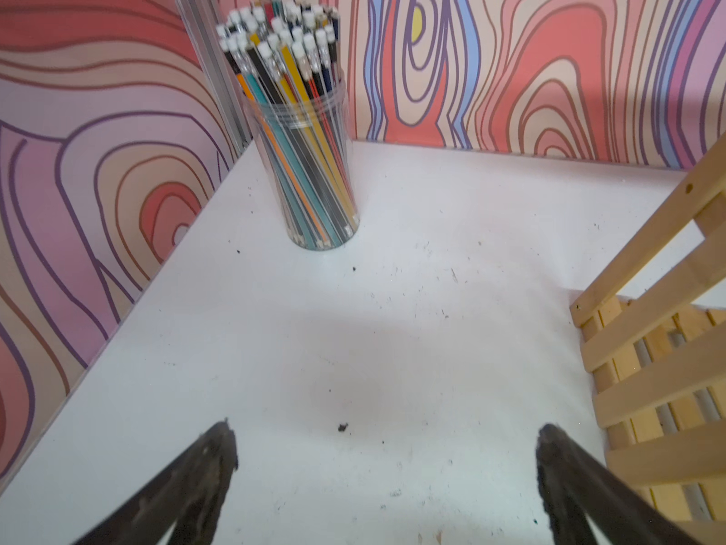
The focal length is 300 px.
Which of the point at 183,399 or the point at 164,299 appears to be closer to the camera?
the point at 183,399

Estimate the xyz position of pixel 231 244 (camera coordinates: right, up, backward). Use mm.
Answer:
(-147, 30, -351)

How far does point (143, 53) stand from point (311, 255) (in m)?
0.275

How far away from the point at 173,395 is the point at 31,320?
0.470 ft

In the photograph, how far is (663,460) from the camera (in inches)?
6.46

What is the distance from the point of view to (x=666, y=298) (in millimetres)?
172

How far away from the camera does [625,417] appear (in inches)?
7.72

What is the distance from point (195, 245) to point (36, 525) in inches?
9.10

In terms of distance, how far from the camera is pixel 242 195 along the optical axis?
1.301 ft

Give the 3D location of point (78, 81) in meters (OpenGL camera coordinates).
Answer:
(-0.256, 0.161, -0.288)

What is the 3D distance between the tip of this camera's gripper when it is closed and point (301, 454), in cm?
16.1

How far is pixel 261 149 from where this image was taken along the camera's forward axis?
0.868 ft

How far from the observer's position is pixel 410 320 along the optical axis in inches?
11.12

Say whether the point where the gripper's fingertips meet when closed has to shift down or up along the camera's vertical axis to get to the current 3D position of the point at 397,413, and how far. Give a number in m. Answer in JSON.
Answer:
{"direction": "down", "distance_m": 0.054}

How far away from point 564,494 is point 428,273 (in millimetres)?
243

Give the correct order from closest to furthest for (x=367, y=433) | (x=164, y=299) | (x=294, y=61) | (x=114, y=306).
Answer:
(x=294, y=61) < (x=367, y=433) < (x=164, y=299) < (x=114, y=306)

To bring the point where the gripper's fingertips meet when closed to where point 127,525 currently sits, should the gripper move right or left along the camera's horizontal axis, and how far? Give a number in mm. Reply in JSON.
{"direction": "left", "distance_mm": 53}

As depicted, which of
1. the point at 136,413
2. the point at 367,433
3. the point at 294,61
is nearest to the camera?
the point at 294,61

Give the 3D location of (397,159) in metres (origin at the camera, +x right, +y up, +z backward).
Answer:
(0.049, 0.148, -0.422)

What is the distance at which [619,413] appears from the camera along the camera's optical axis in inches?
7.93

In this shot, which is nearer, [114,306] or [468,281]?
[468,281]

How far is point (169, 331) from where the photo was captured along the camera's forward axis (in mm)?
294

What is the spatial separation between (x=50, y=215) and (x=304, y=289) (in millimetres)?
226

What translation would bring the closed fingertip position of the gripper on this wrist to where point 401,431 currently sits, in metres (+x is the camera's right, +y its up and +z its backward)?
(0.024, -0.063, -0.136)

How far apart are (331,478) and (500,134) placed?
1.469ft

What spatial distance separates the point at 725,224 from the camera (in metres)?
0.141
